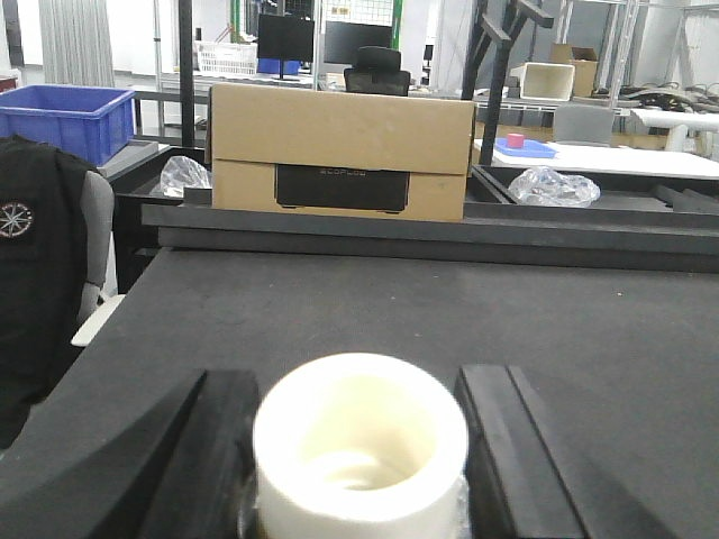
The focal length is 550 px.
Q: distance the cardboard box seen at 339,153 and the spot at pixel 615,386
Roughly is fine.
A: Estimated: 547mm.
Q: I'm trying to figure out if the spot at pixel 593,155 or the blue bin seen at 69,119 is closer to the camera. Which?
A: The closer one is the blue bin seen at 69,119.
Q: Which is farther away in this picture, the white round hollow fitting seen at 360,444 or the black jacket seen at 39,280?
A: The black jacket sits farther back.
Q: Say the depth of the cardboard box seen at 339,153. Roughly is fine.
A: Estimated at 955mm.
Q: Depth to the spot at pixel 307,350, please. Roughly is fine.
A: Somewhere near 707mm.
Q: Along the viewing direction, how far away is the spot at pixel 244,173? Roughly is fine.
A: About 952mm.
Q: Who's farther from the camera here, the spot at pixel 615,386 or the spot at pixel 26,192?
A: My answer is the spot at pixel 26,192.
